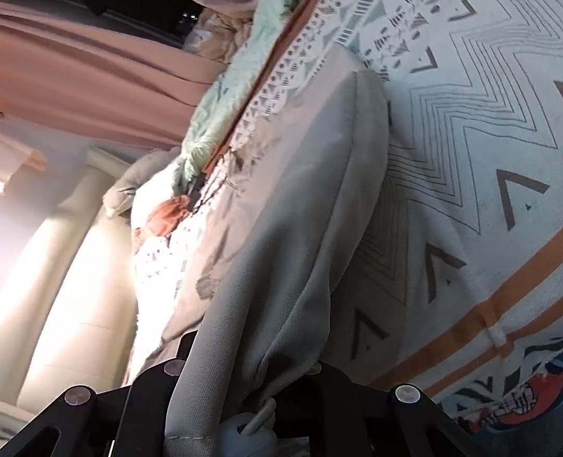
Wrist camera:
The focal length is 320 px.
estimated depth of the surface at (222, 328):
7.6 centimetres
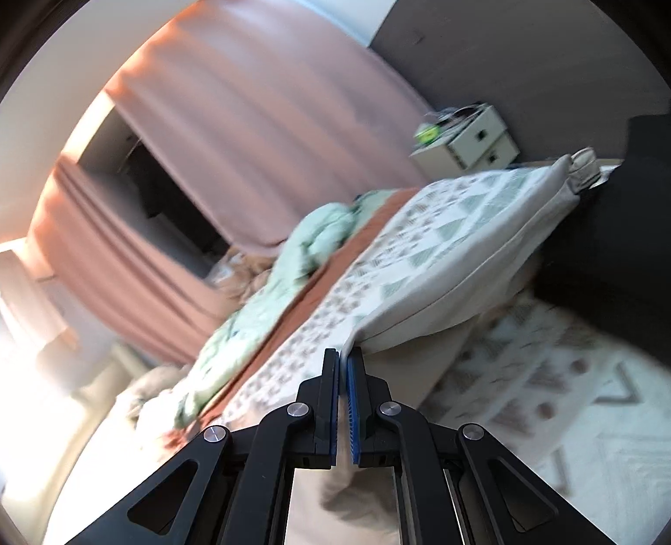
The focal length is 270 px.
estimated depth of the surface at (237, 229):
126.5 centimetres
